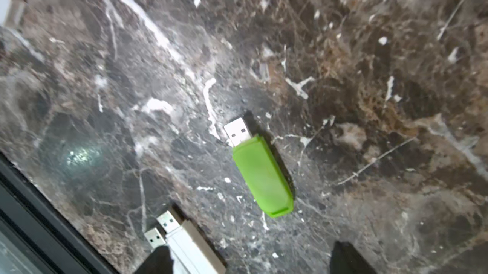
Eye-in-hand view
To grasp the green USB drive seen at x=253, y=156, the gripper must open about 20 millimetres.
A ruler laid along the green USB drive seen at x=253, y=156 would read about 55 millimetres.
